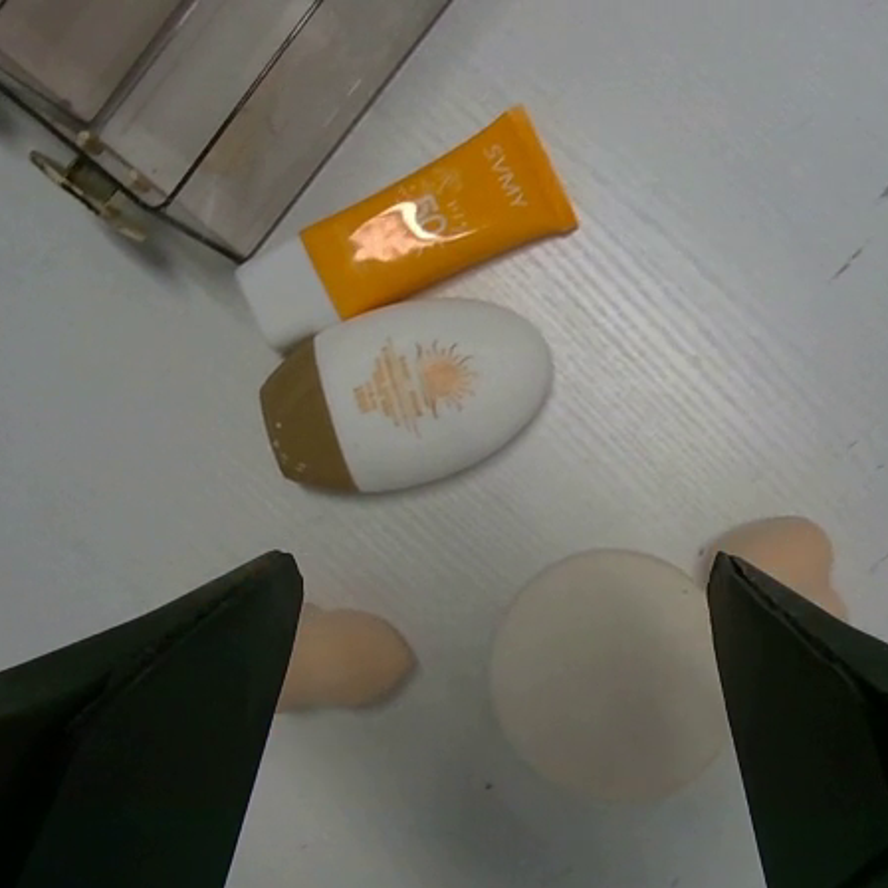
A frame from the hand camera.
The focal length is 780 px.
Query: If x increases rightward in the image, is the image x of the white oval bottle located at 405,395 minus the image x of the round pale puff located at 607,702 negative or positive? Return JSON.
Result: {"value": "negative"}
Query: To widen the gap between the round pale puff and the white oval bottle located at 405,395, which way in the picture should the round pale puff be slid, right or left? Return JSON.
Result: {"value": "right"}
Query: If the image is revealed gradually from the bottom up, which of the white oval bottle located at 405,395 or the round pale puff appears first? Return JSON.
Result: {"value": "the round pale puff"}
